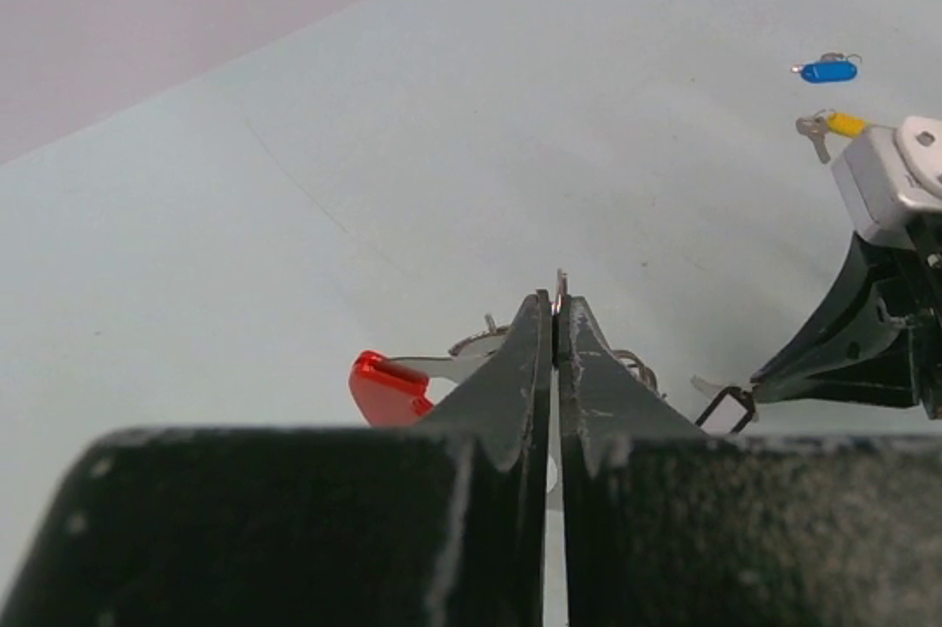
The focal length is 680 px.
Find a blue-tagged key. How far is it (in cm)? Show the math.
Position in the image: (833, 67)
Opposite edges: (791, 67), (857, 67)
Size in pixels = 857 - 791 = 66 px
Physical size ≈ 5.8 cm
Distance = focal length × physical size / size in pixels = 680 × 5.8 / 66 = 59.8 cm
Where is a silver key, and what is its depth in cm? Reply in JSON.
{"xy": [814, 128], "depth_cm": 56.2}
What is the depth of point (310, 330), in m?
0.467
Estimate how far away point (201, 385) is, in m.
0.442
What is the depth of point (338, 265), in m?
0.502
